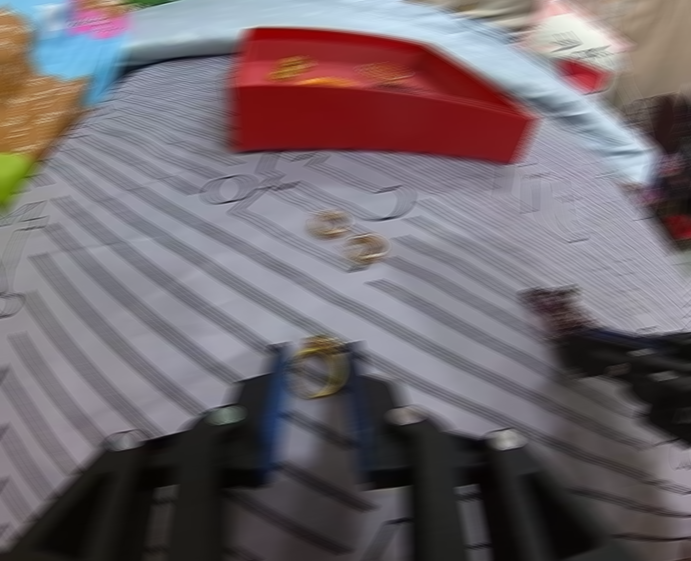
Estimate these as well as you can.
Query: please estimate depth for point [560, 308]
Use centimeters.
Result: It's 15.8 cm away.
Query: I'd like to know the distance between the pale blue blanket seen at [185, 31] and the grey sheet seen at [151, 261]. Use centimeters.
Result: My estimate is 38.6 cm.
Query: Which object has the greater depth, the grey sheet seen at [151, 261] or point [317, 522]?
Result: The grey sheet seen at [151, 261] is farther.
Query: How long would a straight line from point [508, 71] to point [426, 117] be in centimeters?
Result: I'd say 41.3 cm.
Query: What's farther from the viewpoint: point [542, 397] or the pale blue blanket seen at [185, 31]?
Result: The pale blue blanket seen at [185, 31] is the more distant one.
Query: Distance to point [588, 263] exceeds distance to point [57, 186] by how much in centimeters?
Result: That's about 4.4 cm.
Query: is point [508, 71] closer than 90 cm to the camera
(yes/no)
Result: Yes
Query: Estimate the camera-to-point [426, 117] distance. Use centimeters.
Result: Estimated at 21.6 cm.
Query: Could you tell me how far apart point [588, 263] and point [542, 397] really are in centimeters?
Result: Estimated: 13.4 cm.
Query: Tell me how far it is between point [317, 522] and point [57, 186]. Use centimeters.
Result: That's roughly 25.7 cm.
